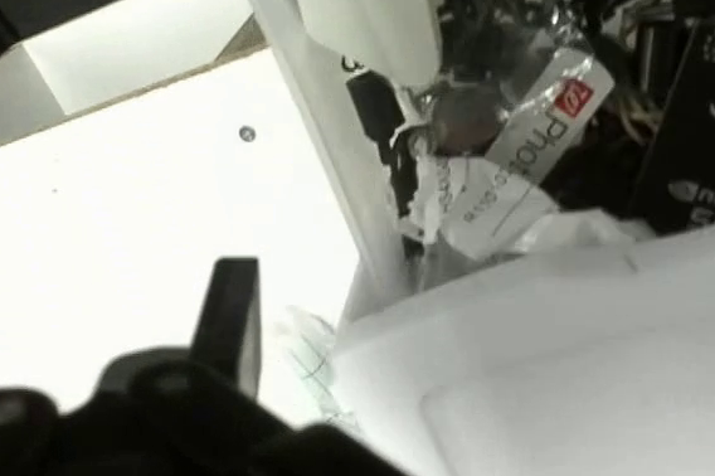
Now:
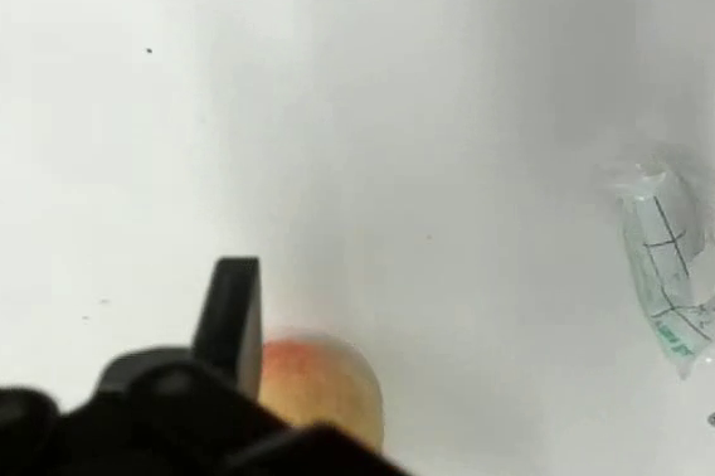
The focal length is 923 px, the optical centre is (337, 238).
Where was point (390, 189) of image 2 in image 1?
[153, 341]
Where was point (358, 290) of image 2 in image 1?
hidden
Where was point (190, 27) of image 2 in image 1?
[2, 255]
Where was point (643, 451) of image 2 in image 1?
out of view
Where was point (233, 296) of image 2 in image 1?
on the gripper
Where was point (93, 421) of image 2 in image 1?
on the gripper
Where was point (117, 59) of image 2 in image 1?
out of view
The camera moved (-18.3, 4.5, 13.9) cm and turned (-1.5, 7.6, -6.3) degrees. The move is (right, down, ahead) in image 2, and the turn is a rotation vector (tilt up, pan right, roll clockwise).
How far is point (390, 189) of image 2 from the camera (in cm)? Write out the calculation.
Same point in image 1: (153, 341)
Lens distortion: small
With the camera's turn undone = (153, 341) rotated by (1.5, -7.6, 6.3) degrees = (13, 292)
Parallax in x = 13 − 390 = -377 px
Pixels from centre = 13 − 337 = -324 px
Depth = (focal length × move right − pixels from centre × move ahead) / parallax = (923 × (-18.3) − (-324) × 13.9) / (-377) = (-16890.9 − (-4503.6)) / (-377) = -12387.3 / (-377) = 32.9 cm
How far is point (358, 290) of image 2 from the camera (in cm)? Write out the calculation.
Same point in image 1: hidden, so can't triangulate
Estimated depth ≈ 35.3 cm
